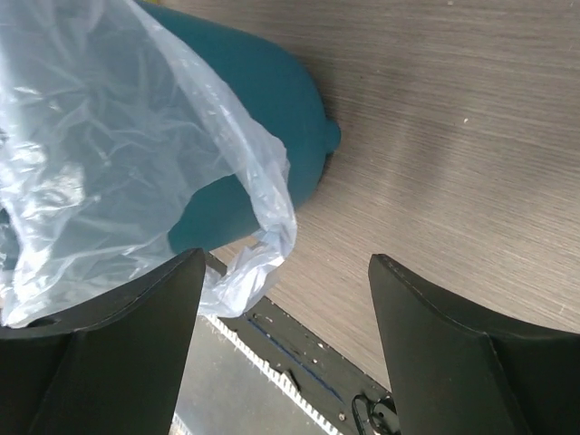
Could you estimate how far the bin near (263, 91) is from the fingertips of the gripper?
173 millimeters, roughly.
How far away does the bag near (118, 136) sit from the point where this was shot?
About 178 millimeters.
L/R offset to the bag near (118, 136) from the tips?
85 millimeters left.
